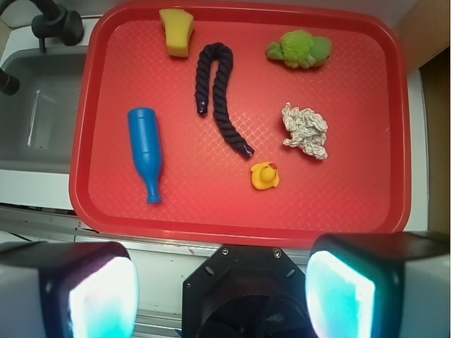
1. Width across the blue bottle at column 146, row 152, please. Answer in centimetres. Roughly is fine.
Around 3 centimetres across.
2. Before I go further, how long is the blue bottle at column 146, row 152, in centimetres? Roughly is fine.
Estimated 11 centimetres.
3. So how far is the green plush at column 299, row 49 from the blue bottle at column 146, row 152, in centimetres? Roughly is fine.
22 centimetres
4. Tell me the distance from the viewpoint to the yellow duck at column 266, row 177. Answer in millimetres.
277 millimetres from the camera.
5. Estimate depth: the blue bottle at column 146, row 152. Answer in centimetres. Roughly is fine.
Depth: 27 centimetres.
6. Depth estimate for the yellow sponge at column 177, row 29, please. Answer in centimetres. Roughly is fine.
That's 29 centimetres.
